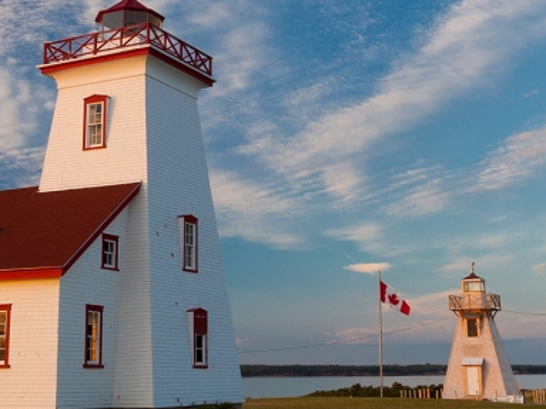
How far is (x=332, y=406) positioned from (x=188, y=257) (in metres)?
16.4

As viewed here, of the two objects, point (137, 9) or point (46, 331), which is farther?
point (137, 9)

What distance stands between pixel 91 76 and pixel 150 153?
4.29 metres

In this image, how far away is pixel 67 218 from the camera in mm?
31101

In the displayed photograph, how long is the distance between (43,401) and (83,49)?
14237 mm

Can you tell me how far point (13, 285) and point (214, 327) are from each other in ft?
27.8

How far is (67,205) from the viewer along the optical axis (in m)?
32.3

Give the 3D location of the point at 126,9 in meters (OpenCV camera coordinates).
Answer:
(-6.10, -8.08, 34.93)

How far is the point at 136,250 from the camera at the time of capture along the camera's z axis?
31.1m

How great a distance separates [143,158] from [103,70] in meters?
4.23

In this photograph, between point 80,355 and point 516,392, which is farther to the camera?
point 516,392

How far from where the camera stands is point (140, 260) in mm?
31003

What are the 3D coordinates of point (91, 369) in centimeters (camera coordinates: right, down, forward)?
(-636, 581, 2921)

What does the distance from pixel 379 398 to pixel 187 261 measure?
2941 centimetres

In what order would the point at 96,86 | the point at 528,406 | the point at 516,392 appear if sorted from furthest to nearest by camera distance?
1. the point at 516,392
2. the point at 528,406
3. the point at 96,86

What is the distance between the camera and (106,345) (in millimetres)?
29948

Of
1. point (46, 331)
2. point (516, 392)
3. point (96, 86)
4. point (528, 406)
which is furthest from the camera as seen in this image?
point (516, 392)

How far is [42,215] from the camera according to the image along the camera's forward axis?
3223 centimetres

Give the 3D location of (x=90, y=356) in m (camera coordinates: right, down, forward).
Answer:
(-6.43, 5.37, 29.33)

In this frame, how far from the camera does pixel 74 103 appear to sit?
112 ft

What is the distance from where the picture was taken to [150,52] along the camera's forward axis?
3234cm

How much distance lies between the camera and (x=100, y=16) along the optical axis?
35.5 meters
